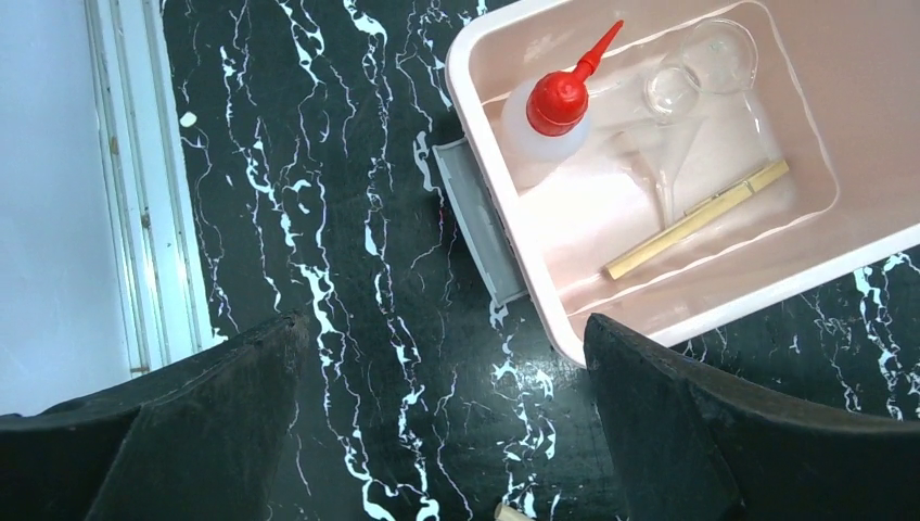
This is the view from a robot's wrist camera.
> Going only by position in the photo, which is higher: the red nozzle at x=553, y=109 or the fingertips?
the red nozzle at x=553, y=109
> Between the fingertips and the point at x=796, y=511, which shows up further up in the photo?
the fingertips
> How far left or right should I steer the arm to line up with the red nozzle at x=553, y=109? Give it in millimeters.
right: 60
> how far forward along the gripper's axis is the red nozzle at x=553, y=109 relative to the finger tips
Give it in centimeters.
15.6
